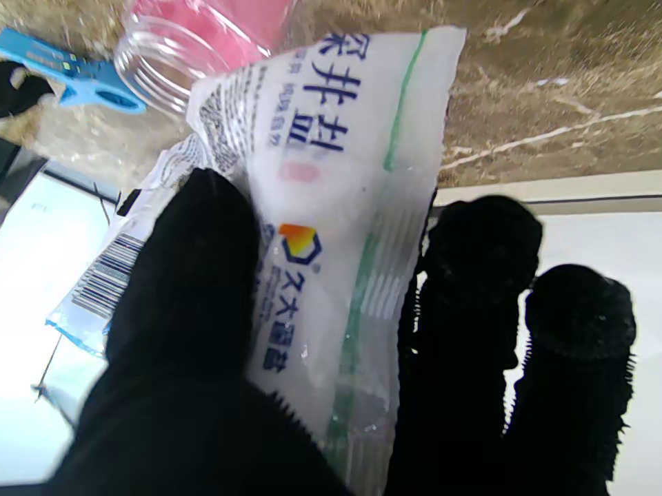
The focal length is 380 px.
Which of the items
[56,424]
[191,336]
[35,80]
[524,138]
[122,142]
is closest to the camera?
[191,336]

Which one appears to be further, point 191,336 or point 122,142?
point 122,142

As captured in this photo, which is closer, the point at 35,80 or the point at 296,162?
the point at 296,162

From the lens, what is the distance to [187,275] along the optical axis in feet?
0.217

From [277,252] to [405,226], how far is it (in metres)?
0.028

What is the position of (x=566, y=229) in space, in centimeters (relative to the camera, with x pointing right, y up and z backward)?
(27.7, 2.2, -44.1)

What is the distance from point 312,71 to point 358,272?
44 millimetres

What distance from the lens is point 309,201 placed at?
7.7 cm

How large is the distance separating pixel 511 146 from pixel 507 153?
1.4 centimetres

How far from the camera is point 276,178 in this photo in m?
0.079

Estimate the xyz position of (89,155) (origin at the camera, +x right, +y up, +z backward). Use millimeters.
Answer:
(-420, 161, -656)

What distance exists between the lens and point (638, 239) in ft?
1.286

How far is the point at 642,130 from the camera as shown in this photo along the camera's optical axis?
30.0 centimetres

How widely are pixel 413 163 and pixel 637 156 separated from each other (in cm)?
36.2

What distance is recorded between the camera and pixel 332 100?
0.263 feet

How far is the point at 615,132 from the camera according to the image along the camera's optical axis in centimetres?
30.8

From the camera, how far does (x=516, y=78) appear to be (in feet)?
0.921

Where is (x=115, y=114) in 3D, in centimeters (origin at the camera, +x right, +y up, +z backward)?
(-27.6, 17.2, -48.5)

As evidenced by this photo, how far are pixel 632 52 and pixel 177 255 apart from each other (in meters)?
0.304

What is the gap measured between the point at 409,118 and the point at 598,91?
0.276m

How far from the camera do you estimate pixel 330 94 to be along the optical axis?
0.263 ft

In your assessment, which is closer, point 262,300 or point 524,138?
point 262,300

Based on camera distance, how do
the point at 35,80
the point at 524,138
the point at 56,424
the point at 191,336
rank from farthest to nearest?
the point at 56,424 → the point at 524,138 → the point at 35,80 → the point at 191,336
